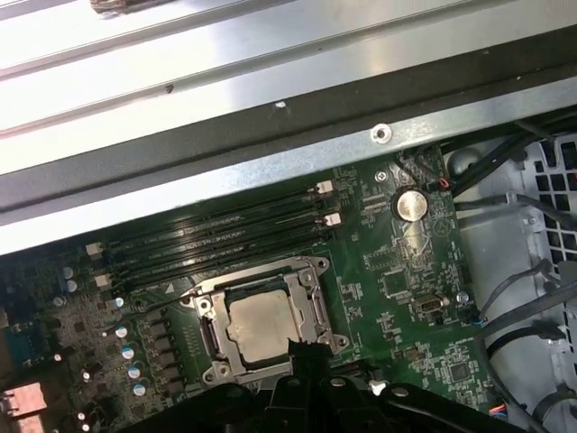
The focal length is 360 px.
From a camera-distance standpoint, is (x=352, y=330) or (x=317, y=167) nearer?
(x=317, y=167)

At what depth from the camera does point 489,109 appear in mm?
88

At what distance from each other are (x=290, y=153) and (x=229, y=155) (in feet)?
0.049

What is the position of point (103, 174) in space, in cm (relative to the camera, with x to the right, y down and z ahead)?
(-4.4, -1.1, 8.5)

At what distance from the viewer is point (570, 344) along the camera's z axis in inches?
10.10

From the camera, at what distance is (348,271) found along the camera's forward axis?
0.798 ft

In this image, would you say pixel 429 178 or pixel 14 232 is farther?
pixel 429 178

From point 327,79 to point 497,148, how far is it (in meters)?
0.129

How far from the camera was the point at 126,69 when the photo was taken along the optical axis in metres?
0.255

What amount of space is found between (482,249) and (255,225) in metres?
0.167

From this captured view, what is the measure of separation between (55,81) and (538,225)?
1.195 feet

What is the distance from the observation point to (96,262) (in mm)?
223

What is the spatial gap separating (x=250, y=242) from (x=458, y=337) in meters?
0.160

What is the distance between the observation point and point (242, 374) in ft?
0.779

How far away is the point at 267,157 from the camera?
0.286 ft

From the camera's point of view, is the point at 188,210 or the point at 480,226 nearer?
the point at 188,210

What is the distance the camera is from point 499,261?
261mm

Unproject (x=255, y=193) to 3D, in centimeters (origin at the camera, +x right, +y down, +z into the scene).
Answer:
(-2.1, -1.9, 23.7)

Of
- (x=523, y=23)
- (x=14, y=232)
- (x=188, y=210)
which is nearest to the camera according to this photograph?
(x=14, y=232)

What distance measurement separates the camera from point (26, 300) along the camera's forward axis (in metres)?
0.238

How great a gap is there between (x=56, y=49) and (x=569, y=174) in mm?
354

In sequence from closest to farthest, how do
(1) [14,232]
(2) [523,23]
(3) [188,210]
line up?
(1) [14,232], (3) [188,210], (2) [523,23]

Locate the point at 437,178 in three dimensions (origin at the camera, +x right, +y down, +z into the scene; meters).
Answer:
(0.094, -0.027, 0.221)
